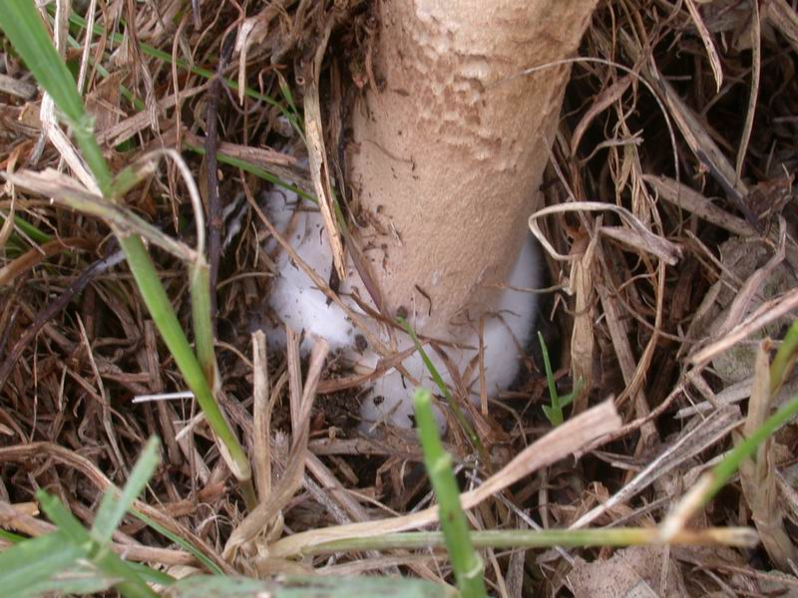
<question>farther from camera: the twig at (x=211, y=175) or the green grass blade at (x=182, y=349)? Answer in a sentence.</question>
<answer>I think the twig.</answer>
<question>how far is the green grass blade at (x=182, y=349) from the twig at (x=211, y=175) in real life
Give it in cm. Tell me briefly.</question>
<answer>Around 5 centimetres, point to point.</answer>
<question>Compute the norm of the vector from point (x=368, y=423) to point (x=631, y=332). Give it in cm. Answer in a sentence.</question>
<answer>That's roughly 4 centimetres.</answer>
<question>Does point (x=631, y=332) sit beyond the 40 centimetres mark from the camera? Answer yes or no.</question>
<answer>no</answer>
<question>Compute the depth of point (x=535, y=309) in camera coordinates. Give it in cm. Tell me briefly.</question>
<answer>About 19 centimetres from the camera.</answer>
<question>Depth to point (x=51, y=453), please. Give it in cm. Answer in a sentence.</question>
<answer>That's 16 centimetres.</answer>
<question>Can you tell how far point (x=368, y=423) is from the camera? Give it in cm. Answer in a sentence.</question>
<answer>The depth is 18 centimetres.</answer>
